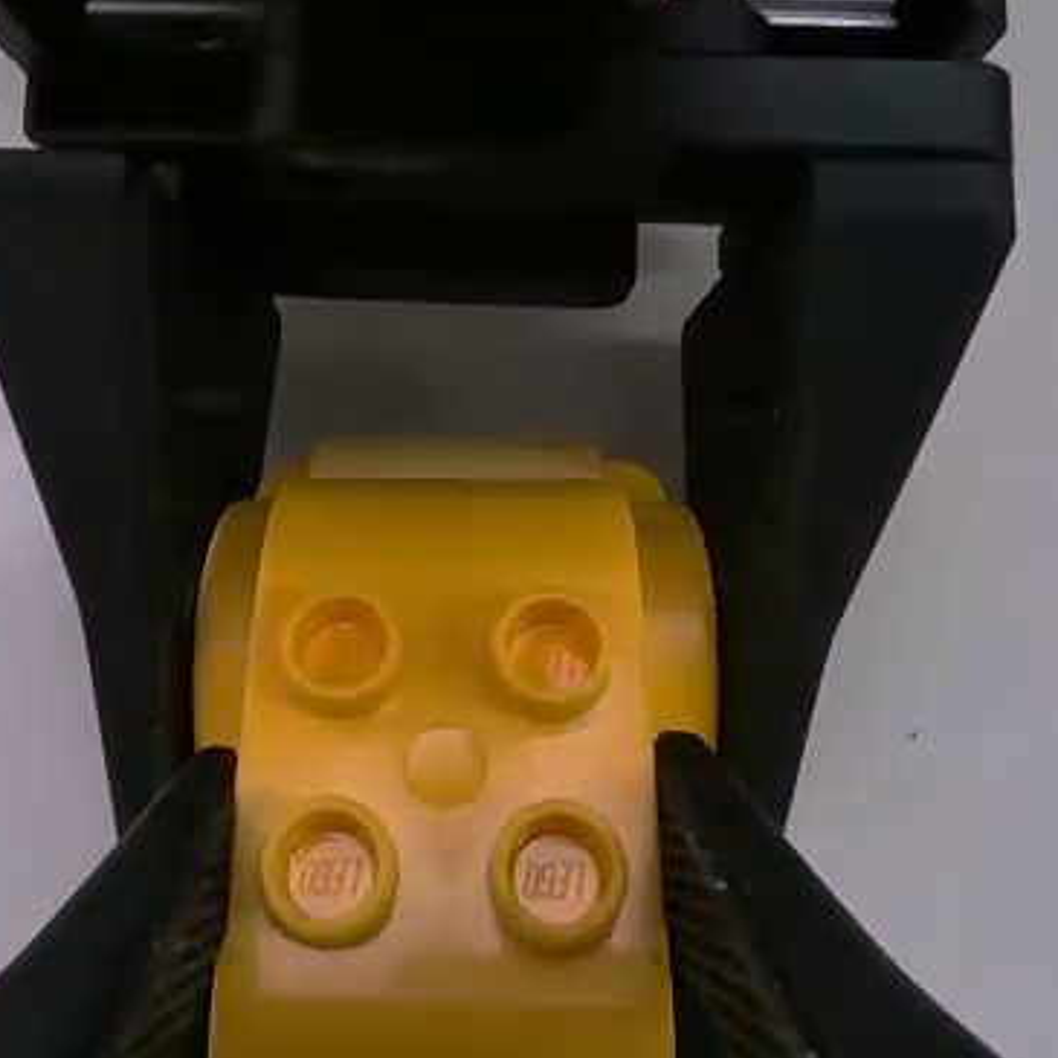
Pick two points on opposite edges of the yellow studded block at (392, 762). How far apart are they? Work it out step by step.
Actual span ≈ 3.3 cm
Edges: (239, 762), (653, 762)
Apparent span = 653 − 239 = 414 px
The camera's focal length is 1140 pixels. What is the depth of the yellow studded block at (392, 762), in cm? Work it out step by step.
Distance = focal length × actual span ÷ apparent span = 1140 × 3.3 ÷ 414 = 9.1 cm
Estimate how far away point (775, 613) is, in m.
0.105
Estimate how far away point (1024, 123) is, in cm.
19.8
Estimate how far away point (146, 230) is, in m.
0.102
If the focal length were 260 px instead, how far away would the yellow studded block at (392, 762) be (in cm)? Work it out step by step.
Distance = focal length × actual span ÷ apparent span = 260 × 3.3 ÷ 414 = 2.1 cm
